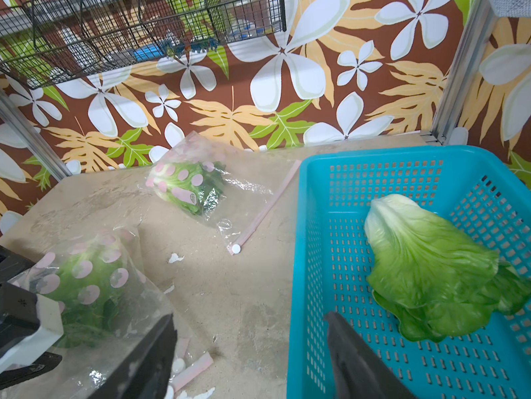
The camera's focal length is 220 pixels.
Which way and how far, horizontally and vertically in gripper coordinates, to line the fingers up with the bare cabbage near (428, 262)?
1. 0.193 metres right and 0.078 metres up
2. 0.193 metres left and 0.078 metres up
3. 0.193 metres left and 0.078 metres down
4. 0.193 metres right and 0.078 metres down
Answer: 4. 0.193 metres right and 0.078 metres down
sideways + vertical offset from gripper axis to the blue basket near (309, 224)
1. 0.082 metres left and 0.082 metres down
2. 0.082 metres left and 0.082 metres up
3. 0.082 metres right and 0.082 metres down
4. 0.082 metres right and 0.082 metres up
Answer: 3. 0.082 metres right and 0.082 metres down
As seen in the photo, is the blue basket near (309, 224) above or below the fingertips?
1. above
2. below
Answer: 1. above
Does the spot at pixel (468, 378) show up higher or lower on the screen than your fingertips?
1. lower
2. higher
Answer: 1. lower
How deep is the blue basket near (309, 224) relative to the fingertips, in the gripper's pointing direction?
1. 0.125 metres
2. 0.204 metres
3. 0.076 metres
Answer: 2. 0.204 metres
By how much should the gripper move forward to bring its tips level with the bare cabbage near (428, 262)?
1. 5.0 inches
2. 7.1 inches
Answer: 1. 5.0 inches
